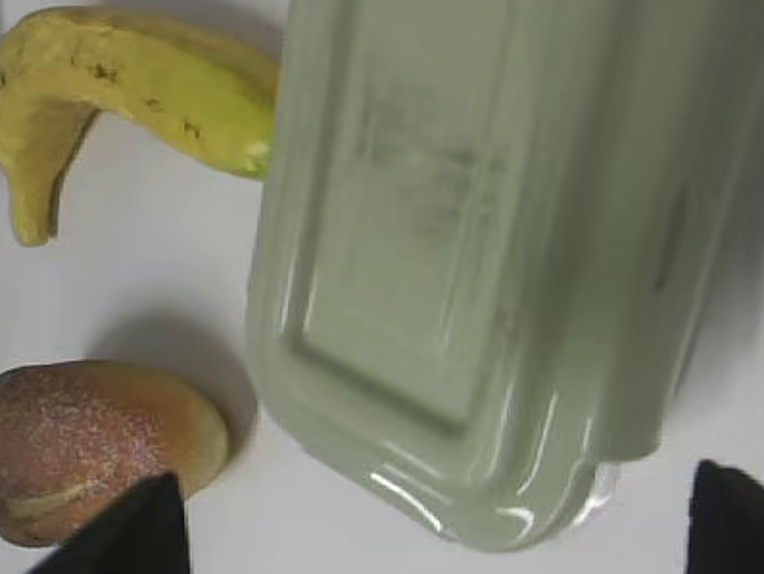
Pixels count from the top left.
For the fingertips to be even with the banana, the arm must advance 0.22 m.
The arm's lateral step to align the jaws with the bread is 0.12 m to the left.
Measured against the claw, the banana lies left.
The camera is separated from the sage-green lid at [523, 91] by 0.17 m.
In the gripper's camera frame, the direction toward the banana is up.
